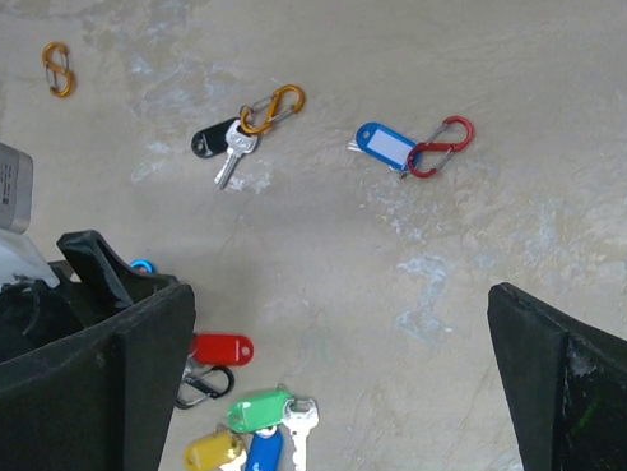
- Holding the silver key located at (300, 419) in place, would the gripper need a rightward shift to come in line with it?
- No
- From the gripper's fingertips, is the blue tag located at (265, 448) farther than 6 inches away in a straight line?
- Yes
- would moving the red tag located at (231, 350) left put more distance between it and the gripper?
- Yes
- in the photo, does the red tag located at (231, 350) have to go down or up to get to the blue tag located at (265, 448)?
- Down
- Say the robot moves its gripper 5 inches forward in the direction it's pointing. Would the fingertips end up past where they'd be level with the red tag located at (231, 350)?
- Yes
